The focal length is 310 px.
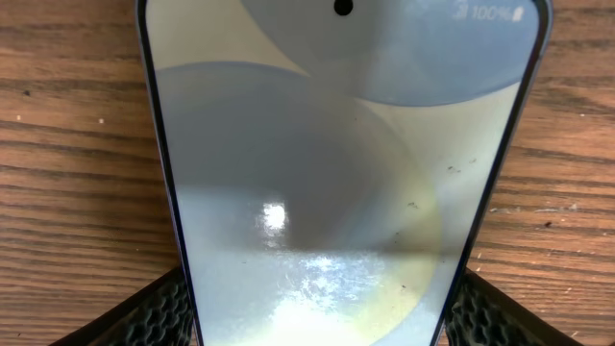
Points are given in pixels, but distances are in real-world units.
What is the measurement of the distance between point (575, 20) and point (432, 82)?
0.034m

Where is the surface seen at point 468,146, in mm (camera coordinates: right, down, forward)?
(34, -6, 66)

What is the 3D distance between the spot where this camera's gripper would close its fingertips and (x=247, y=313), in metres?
0.019

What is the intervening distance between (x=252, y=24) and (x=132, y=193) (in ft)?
0.180

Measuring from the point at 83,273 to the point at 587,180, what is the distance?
0.477 feet

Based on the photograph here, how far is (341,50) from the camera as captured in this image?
0.058 meters

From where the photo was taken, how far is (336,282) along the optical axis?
0.273ft

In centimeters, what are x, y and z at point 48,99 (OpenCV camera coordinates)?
(-5.9, -1.7, 7.1)

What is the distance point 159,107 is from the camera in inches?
2.53

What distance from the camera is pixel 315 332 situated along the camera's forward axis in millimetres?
93

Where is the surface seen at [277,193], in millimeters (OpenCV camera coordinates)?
(-7, 5, 72)

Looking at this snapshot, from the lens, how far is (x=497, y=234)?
0.088 m

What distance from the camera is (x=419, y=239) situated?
7.7 cm

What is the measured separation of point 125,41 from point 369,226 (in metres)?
0.067

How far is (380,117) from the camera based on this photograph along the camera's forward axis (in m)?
0.063

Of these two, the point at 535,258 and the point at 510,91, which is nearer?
the point at 510,91

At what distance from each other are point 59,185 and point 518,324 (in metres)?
0.112

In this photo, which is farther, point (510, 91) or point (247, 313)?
point (247, 313)

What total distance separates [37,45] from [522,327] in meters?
0.114

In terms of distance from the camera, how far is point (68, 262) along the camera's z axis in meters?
0.093

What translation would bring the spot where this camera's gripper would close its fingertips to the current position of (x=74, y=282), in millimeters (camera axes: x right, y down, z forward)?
(-72, 0, 1)

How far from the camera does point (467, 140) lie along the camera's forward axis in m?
0.065

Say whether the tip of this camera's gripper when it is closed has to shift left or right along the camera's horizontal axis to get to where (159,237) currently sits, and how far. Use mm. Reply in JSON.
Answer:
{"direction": "left", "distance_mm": 42}

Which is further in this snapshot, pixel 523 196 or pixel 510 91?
pixel 523 196
